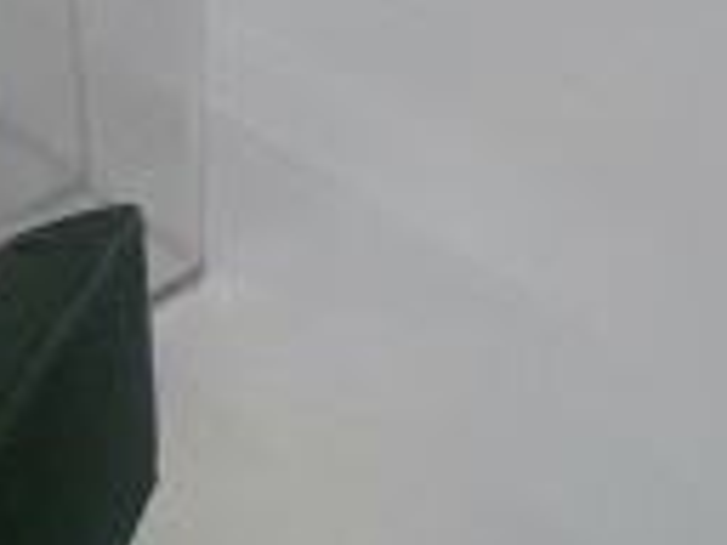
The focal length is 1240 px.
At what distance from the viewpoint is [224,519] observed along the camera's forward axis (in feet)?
0.703

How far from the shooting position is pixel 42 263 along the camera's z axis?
0.287ft

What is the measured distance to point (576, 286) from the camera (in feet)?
0.889

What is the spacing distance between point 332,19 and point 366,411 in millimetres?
157

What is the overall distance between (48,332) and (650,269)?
21.7 cm

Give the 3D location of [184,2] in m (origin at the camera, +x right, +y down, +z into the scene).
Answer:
(-0.032, -0.048, 0.220)

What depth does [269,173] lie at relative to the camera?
0.294 metres

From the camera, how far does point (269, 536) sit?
0.212 meters

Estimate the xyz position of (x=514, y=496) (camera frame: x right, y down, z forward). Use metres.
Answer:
(0.027, 0.040, 0.223)

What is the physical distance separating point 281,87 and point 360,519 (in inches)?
5.64

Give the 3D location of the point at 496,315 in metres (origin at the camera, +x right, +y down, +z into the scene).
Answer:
(0.028, 0.009, 0.261)

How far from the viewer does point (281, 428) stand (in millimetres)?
232

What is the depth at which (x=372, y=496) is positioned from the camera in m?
0.220

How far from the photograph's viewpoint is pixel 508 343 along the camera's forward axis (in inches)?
10.00

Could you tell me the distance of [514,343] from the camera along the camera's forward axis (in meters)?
0.254
